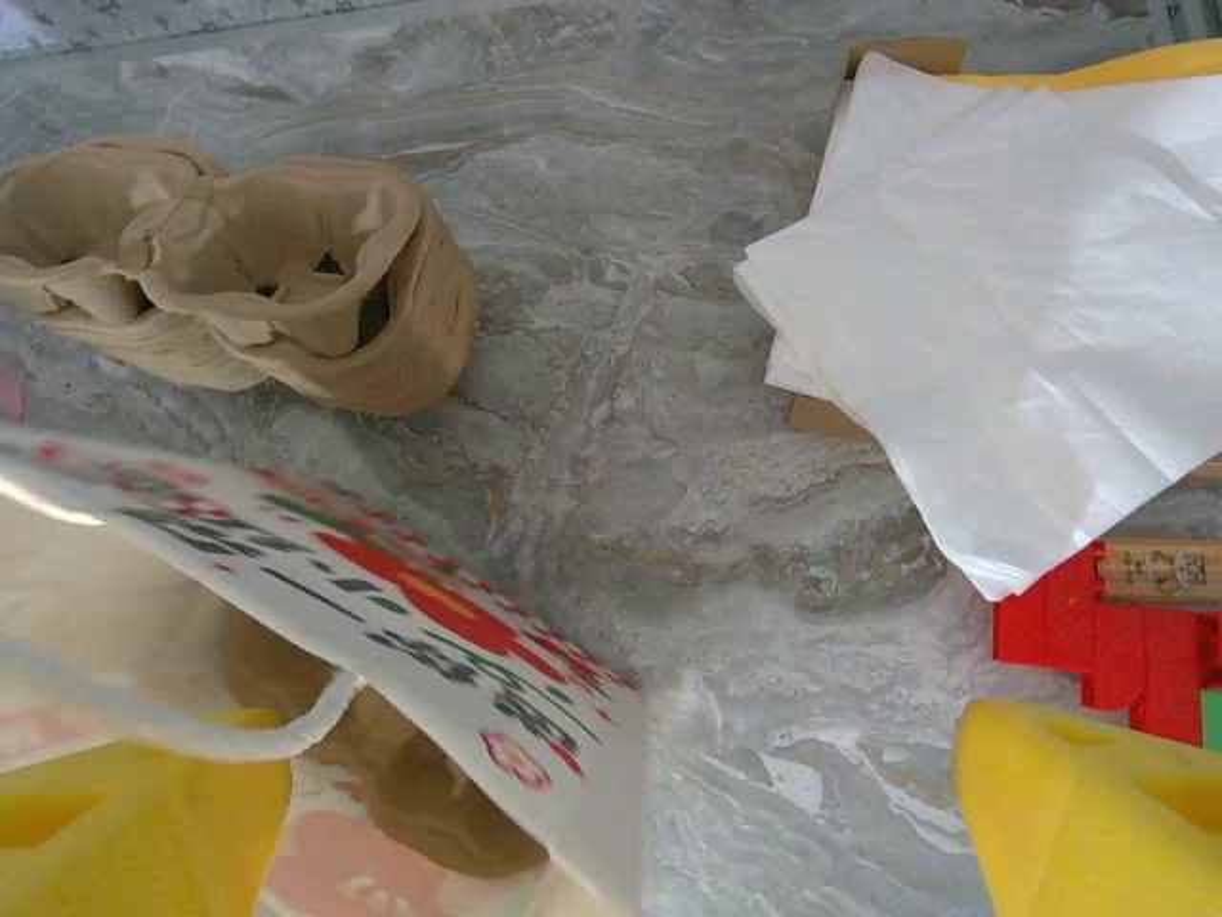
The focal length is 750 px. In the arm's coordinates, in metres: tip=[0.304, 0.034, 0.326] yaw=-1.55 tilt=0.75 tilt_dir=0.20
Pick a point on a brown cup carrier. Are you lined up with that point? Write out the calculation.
Brown cup carrier: pixel (319, 266)
Where the gripper would land if it went straight down: (720, 696)
Offset right in the image ≈ -0.180 m
Offset up in the image ≈ 0.207 m
Image right, in the arm's axes = (cos(yaw), sin(yaw)) = (cos(-1.55), sin(-1.55)) = (0.021, -1.000)
Image up, in the arm's axes = (-sin(yaw), cos(yaw)) = (1.000, 0.021)
Move = offset right * image right + offset up * image up = -0.180 * (0.021, -1.000) + 0.207 * (1.000, 0.021) = (0.203, 0.184) m
New position = tip + move = (0.304, 0.034) + (0.203, 0.184) = (0.507, 0.218) m
Length of the move = sqrt(0.203^2 + 0.184^2) = 0.274 m
Lined up (within 0.02 m)? 0.274 >= 0.02, so no
